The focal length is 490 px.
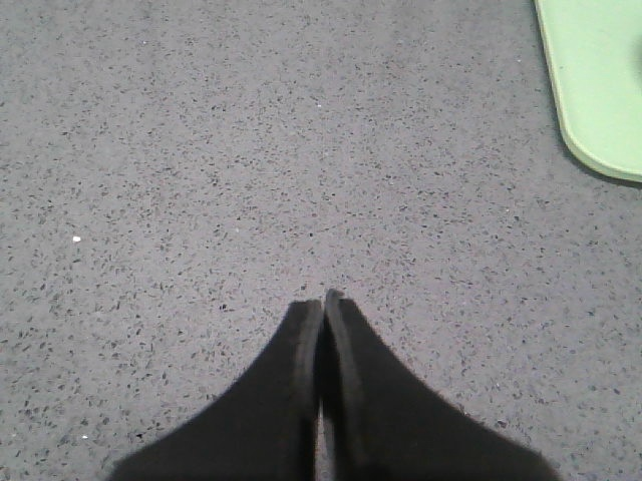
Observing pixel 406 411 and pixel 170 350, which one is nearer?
pixel 406 411

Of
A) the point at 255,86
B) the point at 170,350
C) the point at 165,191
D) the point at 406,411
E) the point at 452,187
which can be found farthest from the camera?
the point at 255,86

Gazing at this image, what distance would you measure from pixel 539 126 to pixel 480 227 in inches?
4.21

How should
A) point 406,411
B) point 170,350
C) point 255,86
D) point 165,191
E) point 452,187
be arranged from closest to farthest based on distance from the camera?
point 406,411 < point 170,350 < point 165,191 < point 452,187 < point 255,86

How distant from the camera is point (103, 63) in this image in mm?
334

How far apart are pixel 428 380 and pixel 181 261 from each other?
0.133 m

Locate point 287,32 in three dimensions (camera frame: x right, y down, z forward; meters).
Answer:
(-0.026, -0.142, 0.377)

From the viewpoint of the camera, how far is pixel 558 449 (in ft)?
0.700

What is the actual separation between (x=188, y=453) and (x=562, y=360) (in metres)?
0.225

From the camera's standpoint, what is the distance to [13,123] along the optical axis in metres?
0.294

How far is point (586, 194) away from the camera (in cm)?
30.6

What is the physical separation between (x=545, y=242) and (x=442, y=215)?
5.9 cm

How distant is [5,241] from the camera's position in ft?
0.810

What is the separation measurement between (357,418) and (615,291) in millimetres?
248

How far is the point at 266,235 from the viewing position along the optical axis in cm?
26.4

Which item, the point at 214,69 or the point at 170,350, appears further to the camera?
the point at 214,69

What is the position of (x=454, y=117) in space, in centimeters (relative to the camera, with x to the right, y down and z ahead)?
(9.1, -6.9, 33.7)

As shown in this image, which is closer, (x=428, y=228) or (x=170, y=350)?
(x=170, y=350)

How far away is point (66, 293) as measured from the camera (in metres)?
0.234

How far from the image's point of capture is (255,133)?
1.013ft

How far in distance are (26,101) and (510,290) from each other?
1.000ft

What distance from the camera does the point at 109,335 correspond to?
223 millimetres

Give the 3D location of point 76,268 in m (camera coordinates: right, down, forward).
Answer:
(-0.120, 0.024, 0.242)
